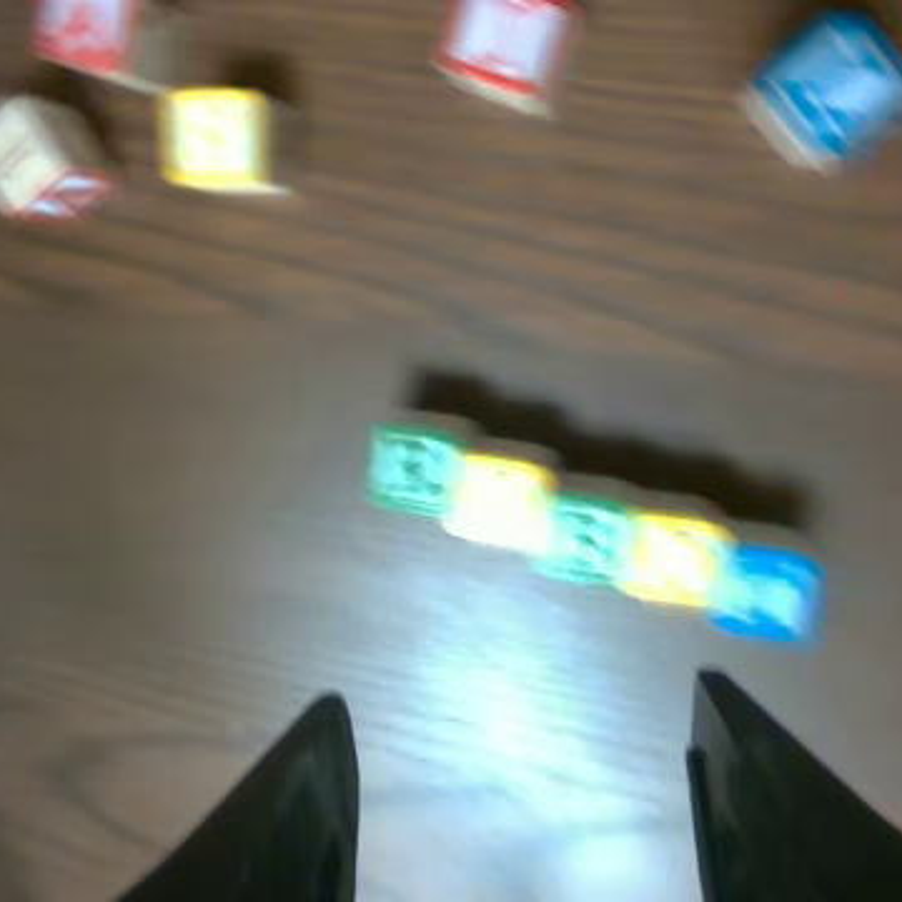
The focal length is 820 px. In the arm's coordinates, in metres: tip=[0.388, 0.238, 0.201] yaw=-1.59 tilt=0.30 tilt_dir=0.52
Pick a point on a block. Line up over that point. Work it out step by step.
Block: pixel (838, 88)
Spot straight below the gripper: (592, 449)
Offset right in the picture ≈ 0.069 m
Offset up in the picture ≈ 0.113 m
Picture right, in the arm's axes = (cos(yaw), sin(yaw)) = (cos(-1.59), sin(-1.59)) = (-0.019, -1.000)
Picture up, in the arm's axes = (-sin(yaw), cos(yaw)) = (1.000, -0.019)
Move = offset right × picture right + offset up × picture up = 0.069 × (-0.019, -1.000) + 0.113 × (1.000, -0.019) = (0.112, -0.071) m
Target = tip + move = (0.388, 0.238) + (0.112, -0.071) = (0.500, 0.167) m
Distance to move = √(0.112² + (-0.071)²) = 0.133 m
Lined up to begin with (within 0.02 m)? 0.133 ≥ 0.02, so no
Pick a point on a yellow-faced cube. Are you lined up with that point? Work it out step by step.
Yellow-faced cube: pixel (214, 116)
Spot straight below the gripper: (592, 449)
Offset right in the picture ≈ -0.124 m
Offset up in the picture ≈ 0.112 m
Picture right, in the arm's axes = (cos(yaw), sin(yaw)) = (cos(-1.59), sin(-1.59)) = (-0.019, -1.000)
Picture up, in the arm's axes = (-sin(yaw), cos(yaw)) = (1.000, -0.019)
Move = offset right × picture right + offset up × picture up = -0.124 × (-0.019, -1.000) + 0.112 × (1.000, -0.019) = (0.114, 0.122) m
Target = tip + move = (0.388, 0.238) + (0.114, 0.122) = (0.502, 0.360) m
Distance to move = √(0.114² + 0.122²) = 0.167 m
Lined up (within 0.02 m)? 0.167 ≥ 0.02, so no
